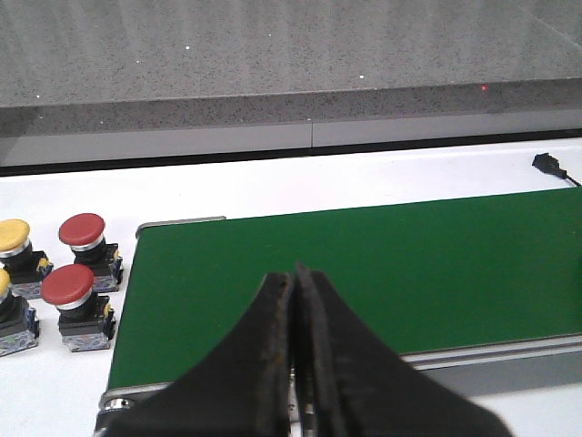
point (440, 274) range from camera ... 351 mm.
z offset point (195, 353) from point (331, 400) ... 238 mm.
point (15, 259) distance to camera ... 392 mm.
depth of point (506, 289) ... 339 mm.
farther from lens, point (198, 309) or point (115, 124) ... Point (115, 124).
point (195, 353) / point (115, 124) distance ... 342 mm.
